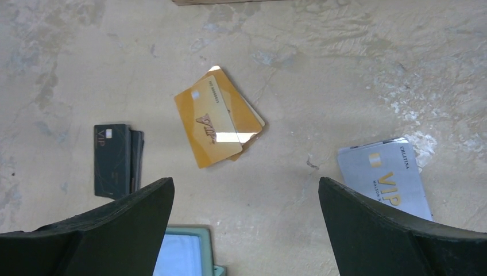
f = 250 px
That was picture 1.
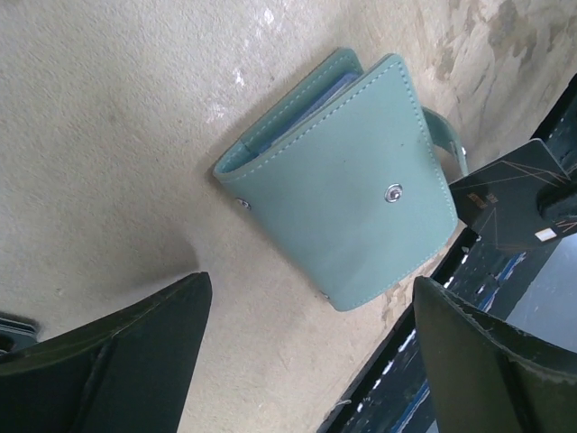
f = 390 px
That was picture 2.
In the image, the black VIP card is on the right.
